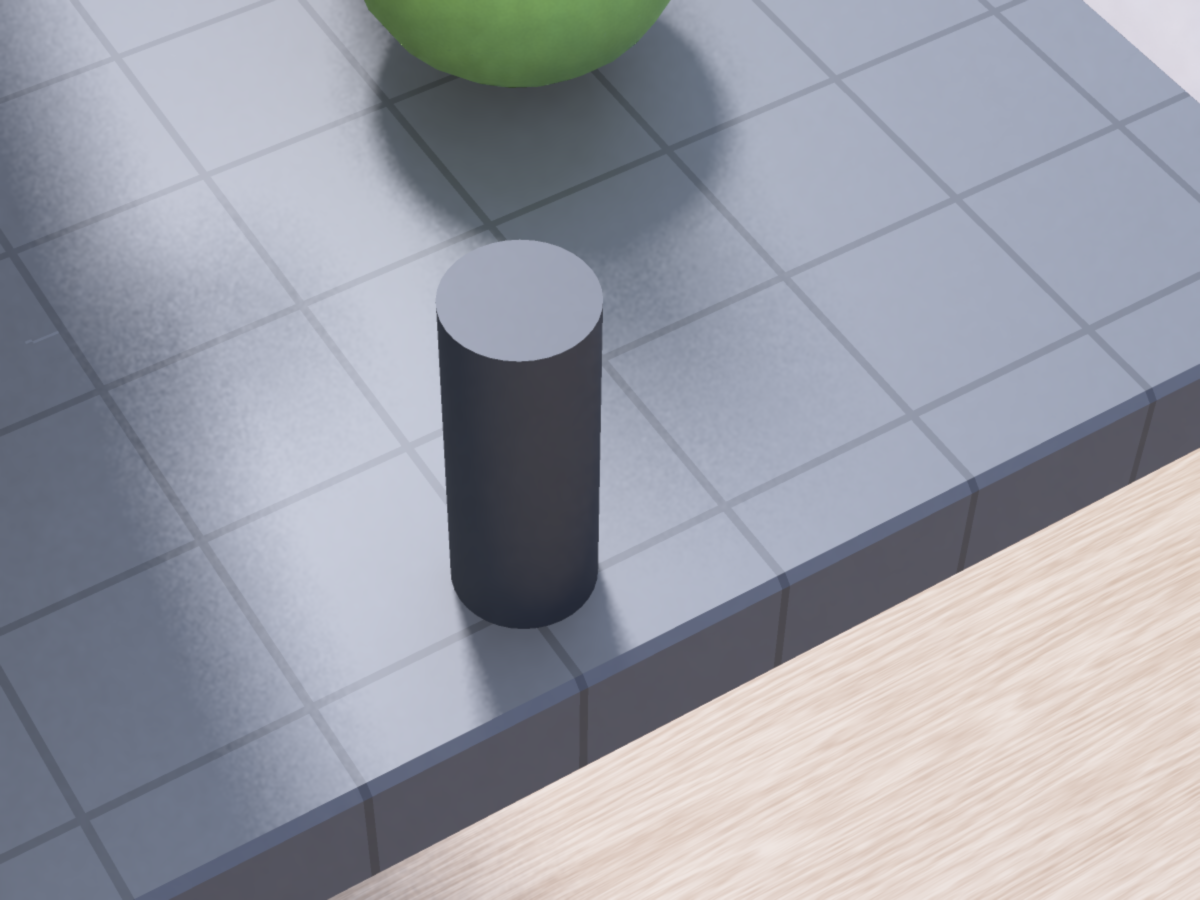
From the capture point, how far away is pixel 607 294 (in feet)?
1.734

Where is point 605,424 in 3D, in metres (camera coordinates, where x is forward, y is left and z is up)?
(0.506, -0.001, 0.005)

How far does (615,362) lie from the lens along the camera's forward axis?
0.516m

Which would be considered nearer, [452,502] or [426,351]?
[452,502]

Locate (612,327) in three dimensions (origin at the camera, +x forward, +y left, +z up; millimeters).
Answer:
(523, -3, 25)

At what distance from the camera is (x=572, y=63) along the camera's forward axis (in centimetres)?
54.2

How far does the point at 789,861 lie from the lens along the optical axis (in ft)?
4.103

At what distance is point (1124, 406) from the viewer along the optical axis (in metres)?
0.511

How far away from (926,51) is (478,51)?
10.9 cm

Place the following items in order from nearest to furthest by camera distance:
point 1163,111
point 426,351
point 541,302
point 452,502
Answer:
point 541,302 < point 452,502 < point 426,351 < point 1163,111

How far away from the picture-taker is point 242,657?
46.8 cm

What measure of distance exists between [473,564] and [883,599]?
3.62 inches

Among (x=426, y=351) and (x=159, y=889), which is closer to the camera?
(x=159, y=889)

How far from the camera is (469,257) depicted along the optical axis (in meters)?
0.431

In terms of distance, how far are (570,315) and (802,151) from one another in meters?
0.150

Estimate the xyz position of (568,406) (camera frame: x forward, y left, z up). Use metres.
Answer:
(0.429, 0.005, 0.007)

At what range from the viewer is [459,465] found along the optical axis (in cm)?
44.4

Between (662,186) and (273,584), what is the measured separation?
0.434ft

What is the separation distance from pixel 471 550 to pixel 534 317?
0.186 ft

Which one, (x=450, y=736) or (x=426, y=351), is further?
(x=426, y=351)

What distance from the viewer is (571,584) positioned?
468 millimetres

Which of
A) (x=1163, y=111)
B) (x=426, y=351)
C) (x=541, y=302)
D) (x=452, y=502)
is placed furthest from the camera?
(x=1163, y=111)

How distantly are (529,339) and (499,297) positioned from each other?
0.43 inches
